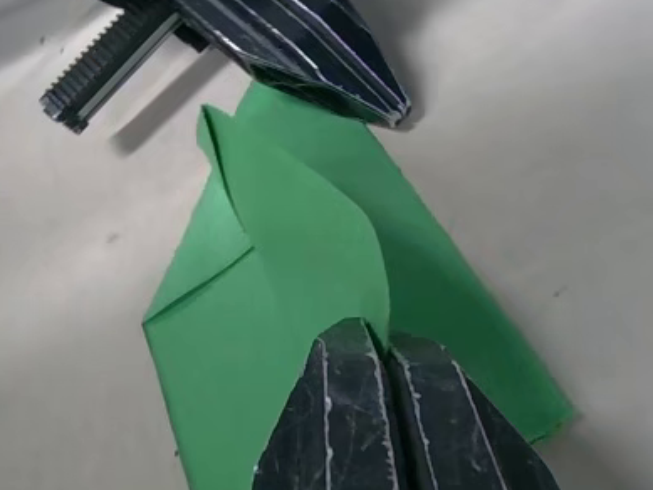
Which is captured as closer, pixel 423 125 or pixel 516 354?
pixel 516 354

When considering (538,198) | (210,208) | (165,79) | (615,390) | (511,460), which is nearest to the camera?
(511,460)

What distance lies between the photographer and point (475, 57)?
0.494ft

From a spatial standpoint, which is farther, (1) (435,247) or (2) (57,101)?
(2) (57,101)

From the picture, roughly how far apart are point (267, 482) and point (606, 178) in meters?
0.09

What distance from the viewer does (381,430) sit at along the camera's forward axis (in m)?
0.07

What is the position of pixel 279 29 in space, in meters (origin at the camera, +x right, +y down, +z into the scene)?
(-0.011, -0.051, 0.159)

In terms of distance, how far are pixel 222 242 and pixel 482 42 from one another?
0.08 m

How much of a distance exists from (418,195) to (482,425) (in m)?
0.08

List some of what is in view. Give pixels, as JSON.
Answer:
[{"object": "paper airplane", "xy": [299, 304]}]

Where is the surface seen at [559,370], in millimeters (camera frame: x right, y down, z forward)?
(39, 21, 109)

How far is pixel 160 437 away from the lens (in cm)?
13.7

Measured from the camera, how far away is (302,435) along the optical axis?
0.07 m

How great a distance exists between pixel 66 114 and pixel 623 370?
0.510 feet

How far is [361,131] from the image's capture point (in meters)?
0.15

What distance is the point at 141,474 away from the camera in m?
0.13

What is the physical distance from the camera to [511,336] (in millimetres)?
115

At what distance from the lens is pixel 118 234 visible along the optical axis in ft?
0.57
